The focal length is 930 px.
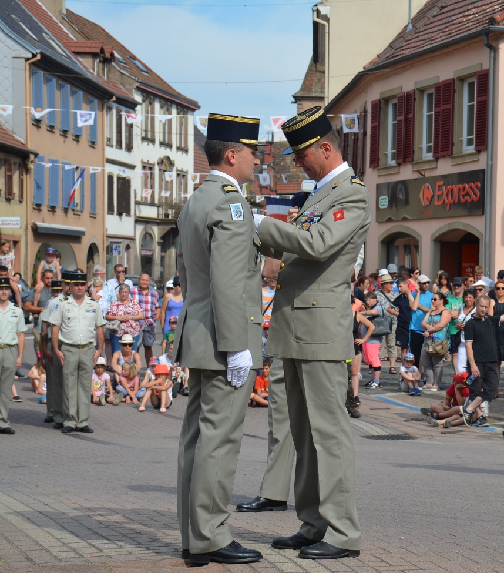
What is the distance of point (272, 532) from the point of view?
5055mm

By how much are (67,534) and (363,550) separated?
161 centimetres

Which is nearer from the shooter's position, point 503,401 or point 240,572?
point 240,572

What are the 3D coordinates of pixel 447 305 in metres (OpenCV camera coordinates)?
(3.52, 0.34, 16.81)

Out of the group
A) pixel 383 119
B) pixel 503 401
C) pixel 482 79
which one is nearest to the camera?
pixel 503 401

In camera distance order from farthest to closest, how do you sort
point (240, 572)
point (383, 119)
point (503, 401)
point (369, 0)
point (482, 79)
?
point (369, 0)
point (383, 119)
point (482, 79)
point (503, 401)
point (240, 572)

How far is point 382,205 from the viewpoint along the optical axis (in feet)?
92.3

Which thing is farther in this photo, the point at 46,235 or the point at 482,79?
the point at 46,235

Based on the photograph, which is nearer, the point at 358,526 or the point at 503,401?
the point at 358,526

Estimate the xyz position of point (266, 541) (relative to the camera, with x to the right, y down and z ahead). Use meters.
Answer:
(0.08, 1.30, 4.77)

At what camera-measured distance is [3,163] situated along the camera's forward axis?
35.4 m

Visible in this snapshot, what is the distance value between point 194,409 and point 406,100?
23.5 meters

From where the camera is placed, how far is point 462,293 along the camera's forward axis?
16969 millimetres

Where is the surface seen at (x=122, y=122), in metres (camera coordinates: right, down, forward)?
(-6.90, -8.73, 49.66)

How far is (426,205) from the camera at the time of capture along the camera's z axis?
25.7 metres

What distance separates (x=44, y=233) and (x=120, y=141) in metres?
12.5

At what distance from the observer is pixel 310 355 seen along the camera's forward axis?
4363mm

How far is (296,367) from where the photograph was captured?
14.7 ft

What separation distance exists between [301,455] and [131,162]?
48099 millimetres

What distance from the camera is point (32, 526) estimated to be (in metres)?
5.22

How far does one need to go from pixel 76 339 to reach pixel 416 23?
828 inches

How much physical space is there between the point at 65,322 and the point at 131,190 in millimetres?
40469

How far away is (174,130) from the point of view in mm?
58688
